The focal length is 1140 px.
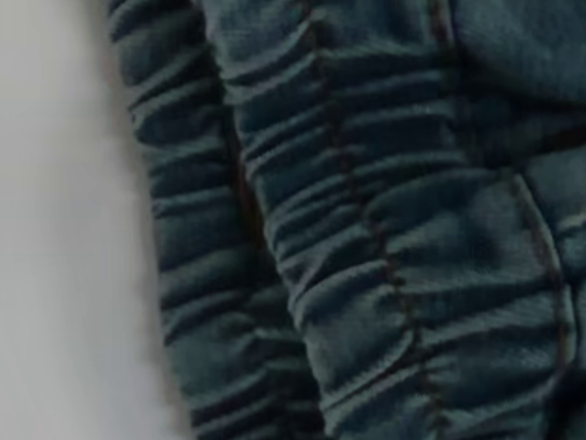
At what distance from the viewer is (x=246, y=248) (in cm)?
21.1

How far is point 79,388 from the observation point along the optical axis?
21.3cm

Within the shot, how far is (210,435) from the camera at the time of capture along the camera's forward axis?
0.677 feet

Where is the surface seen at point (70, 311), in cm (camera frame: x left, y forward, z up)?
(4.3, 21.5, -1.7)

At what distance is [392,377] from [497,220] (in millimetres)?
32

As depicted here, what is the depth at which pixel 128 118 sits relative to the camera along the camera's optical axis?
0.222 m

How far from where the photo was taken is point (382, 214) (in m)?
0.202

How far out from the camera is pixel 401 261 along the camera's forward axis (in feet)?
0.651

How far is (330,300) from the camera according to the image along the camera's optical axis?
0.647 ft

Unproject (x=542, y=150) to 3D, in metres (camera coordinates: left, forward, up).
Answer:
(-0.044, 0.209, 0.012)

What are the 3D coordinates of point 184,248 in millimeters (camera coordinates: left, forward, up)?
(20, 214, -5)

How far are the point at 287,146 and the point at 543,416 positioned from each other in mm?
65

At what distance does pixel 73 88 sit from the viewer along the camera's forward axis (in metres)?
0.222

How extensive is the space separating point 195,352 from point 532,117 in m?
0.074

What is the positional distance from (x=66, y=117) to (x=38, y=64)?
1.2 centimetres

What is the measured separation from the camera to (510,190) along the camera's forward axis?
0.201 m

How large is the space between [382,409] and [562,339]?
0.032 metres

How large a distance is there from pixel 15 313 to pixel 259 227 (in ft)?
0.163
